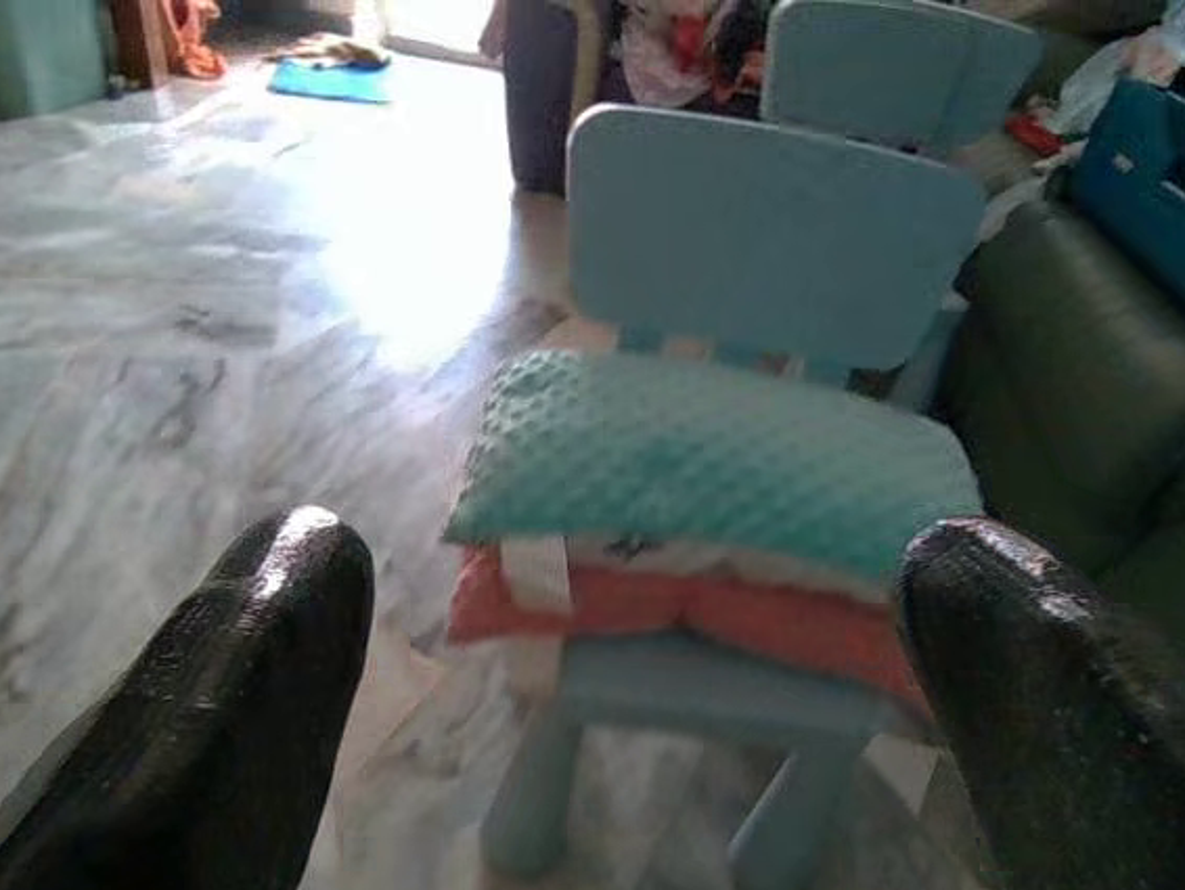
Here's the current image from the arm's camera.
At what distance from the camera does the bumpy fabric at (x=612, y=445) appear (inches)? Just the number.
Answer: 26.9
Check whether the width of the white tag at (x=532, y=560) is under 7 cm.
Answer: Yes.
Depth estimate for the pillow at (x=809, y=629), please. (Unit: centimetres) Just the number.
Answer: 72.3
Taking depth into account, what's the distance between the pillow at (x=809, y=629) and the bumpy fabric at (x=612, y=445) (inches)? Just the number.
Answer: 9.1
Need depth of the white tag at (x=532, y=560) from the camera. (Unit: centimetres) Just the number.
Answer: 66.1
